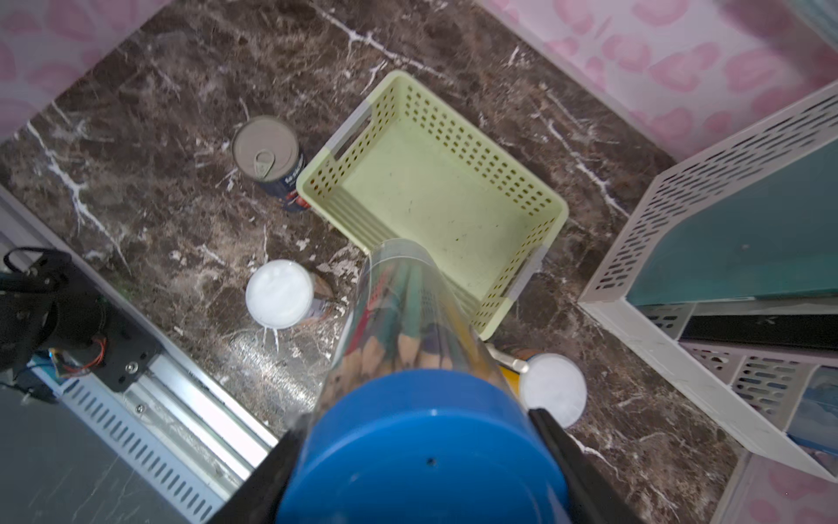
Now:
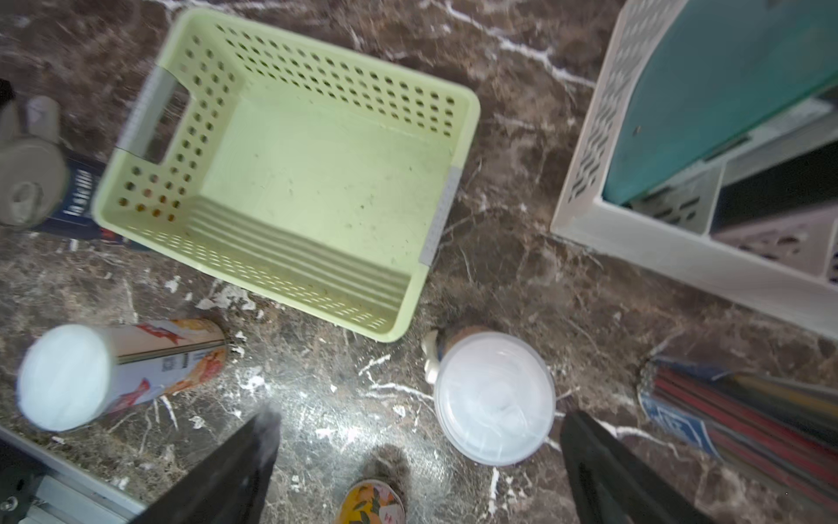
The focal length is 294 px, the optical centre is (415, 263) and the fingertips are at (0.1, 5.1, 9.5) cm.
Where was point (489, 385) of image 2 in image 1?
[553, 384]
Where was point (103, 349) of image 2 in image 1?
[310, 285]
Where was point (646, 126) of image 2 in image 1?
[665, 267]
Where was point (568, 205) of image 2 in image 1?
[596, 291]
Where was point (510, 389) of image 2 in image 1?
[564, 390]
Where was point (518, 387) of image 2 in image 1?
[569, 390]
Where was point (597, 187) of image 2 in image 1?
[624, 290]
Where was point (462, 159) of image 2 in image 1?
[549, 243]
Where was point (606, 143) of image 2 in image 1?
[634, 264]
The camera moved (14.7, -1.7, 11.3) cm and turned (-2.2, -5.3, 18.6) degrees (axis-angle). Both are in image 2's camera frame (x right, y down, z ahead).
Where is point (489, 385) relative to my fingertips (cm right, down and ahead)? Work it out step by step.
Match in image 1: (553, 384)
Lens distortion: small
Corrected for the turn = (553, 384) rotated by (2.2, 5.3, -18.6) degrees = (617, 321)
Parallax in x = 617 - 489 = 128 px
Pixels from centre = 617 - 415 = 202 px
Depth = (focal length * move right - pixels from centre * move ahead) / parallax = (294 * 14.7 - 202 * 11.3) / 128 = (4321.8 - 2282.6) / 128 = 2039.2 / 128 = 15.9 cm
Right of the camera: about 4.0 cm
Down from the camera: about 6.2 cm
From the fingertips = (right, down, depth) - fingertips = (4.0, 6.2, 15.9) - (0.1, 5.1, 9.5) = (3.9, 1.1, 6.4) cm
Is that point where the fingertips would close? no
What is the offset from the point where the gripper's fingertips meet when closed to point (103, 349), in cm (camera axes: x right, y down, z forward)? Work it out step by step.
Match in image 1: (310, 285)
Lens distortion: small
Corrected for the turn = (310, 285) rotated by (2.2, 5.3, -18.6) degrees = (350, 300)
Parallax in x = 350 - 103 = 247 px
Pixels from centre = 350 - 415 = -65 px
Depth = (focal length * move right - pixels from centre * move ahead) / parallax = (294 * 14.7 - (-65) * 11.3) / 247 = (4321.8 - (-734.5)) / 247 = 5056.3 / 247 = 20.5 cm
Right of the camera: about -21.9 cm
Down from the camera: about 5.6 cm
From the fingertips = (right, down, depth) - fingertips = (-21.9, 5.6, 20.5) - (0.1, 5.1, 9.5) = (-22.0, 0.5, 11.0) cm
Is that point where the fingertips would close? no
